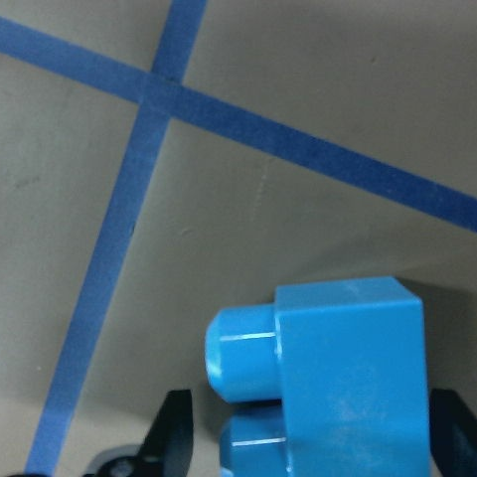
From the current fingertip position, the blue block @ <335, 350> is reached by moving 0.1 inches to the right, 1.3 inches up and 1.5 inches back.
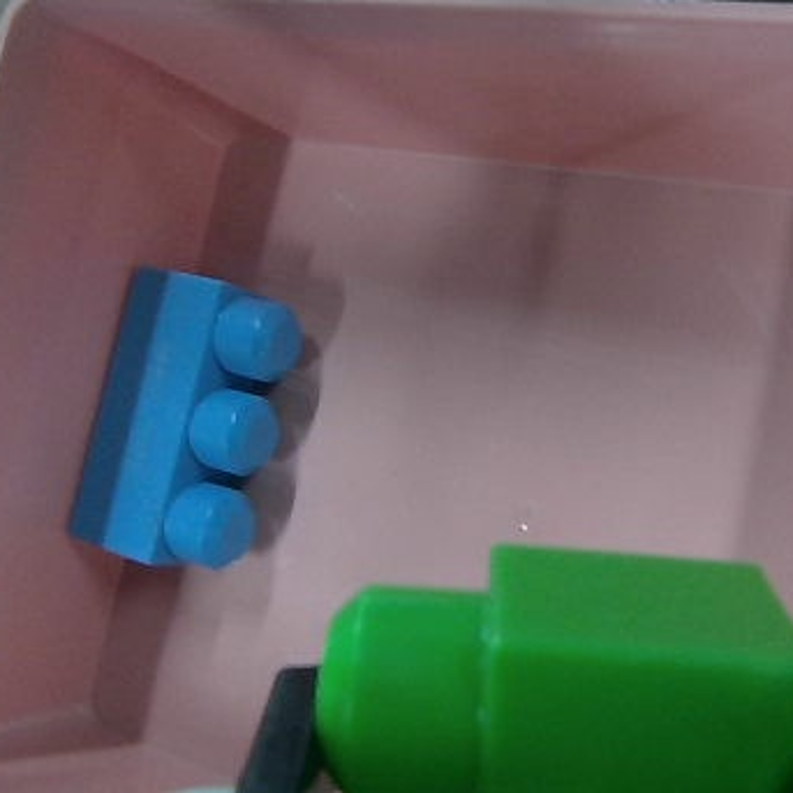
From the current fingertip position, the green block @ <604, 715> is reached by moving 0.2 inches to the right, 0.7 inches up and 1.3 inches back.
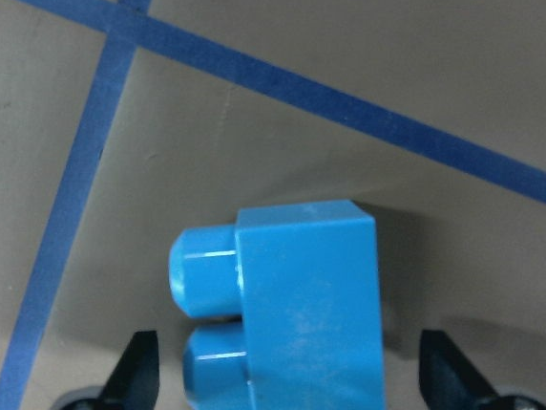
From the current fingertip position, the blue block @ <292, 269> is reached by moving 0.1 inches to the left, 1.5 inches up and 1.4 inches back.
